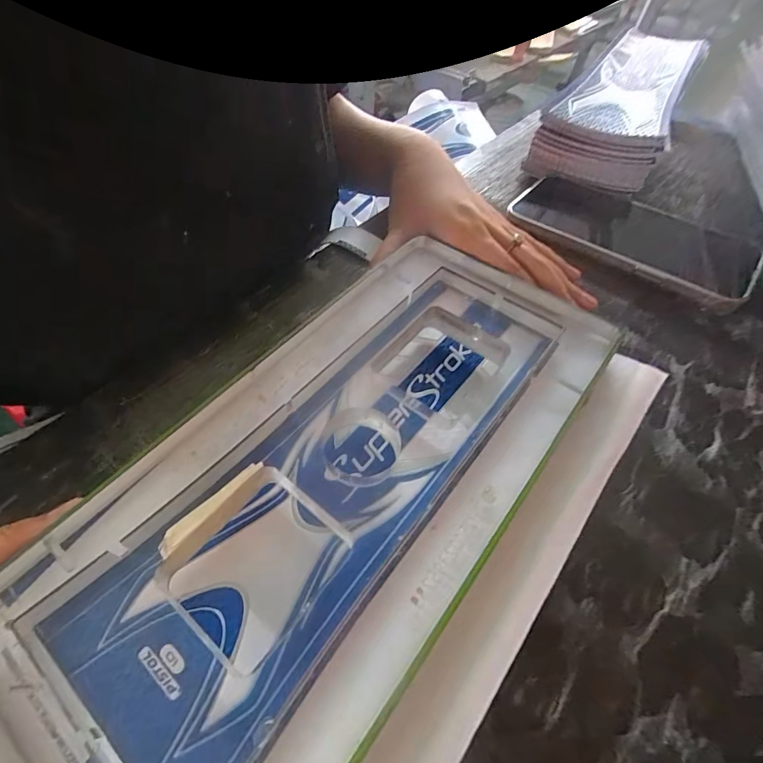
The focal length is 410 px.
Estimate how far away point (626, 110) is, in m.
0.353
